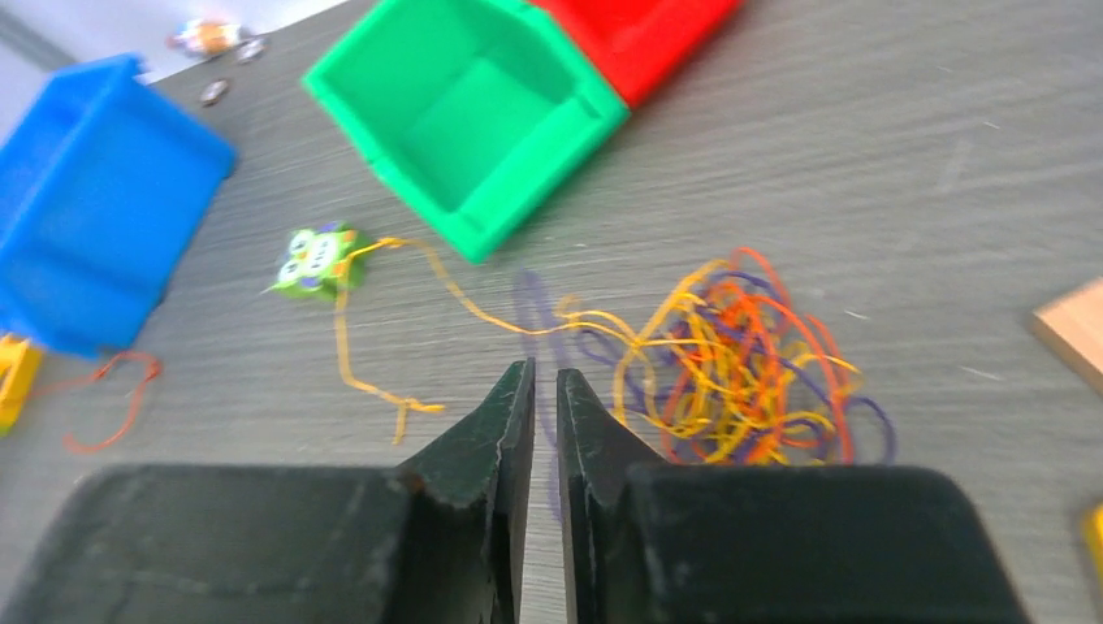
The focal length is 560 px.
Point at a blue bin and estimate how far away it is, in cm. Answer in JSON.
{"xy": [116, 168], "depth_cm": 45.1}
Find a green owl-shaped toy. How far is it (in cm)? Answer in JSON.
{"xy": [315, 265], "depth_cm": 38.6}
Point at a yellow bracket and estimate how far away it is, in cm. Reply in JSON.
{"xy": [21, 358], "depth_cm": 53.2}
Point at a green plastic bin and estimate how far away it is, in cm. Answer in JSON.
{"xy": [457, 85], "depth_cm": 42.0}
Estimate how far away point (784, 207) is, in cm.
27.4
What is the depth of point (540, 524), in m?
0.26
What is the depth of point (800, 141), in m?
0.28
